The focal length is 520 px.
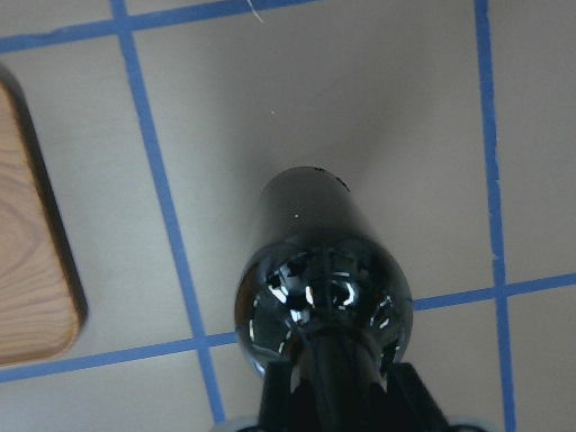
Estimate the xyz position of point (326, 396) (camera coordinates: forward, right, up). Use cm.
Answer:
(14.5, 1.1, -5.0)

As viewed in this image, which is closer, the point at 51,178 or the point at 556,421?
the point at 51,178

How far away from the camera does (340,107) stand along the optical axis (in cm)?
36.8

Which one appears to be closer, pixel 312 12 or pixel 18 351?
pixel 312 12

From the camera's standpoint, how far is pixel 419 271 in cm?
40.5

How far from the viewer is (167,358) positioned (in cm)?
41.9

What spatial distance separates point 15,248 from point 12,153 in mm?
70

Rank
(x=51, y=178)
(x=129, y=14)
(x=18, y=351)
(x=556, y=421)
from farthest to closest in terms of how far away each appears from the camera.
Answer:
(x=556, y=421)
(x=18, y=351)
(x=51, y=178)
(x=129, y=14)

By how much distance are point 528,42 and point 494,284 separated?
0.182 meters

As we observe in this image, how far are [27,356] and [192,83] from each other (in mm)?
248

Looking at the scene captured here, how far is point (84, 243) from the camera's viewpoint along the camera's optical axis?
1.282ft

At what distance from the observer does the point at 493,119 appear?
374 mm

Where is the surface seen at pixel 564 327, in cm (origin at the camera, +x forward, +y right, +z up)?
(42.2, 22.5, -9.1)

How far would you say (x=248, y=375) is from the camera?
1.397 feet

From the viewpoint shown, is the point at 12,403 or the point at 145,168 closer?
the point at 145,168

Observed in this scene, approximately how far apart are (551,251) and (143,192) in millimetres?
315

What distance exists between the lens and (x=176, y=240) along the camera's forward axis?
39.3 cm

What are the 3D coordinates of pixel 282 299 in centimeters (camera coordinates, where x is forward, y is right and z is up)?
(19.6, -0.2, -3.1)

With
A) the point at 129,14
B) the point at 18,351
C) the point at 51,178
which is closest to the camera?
the point at 129,14

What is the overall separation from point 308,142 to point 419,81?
88 millimetres

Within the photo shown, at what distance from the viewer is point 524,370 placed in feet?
1.416

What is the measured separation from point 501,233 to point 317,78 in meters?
0.184

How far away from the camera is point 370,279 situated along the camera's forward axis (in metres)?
0.198
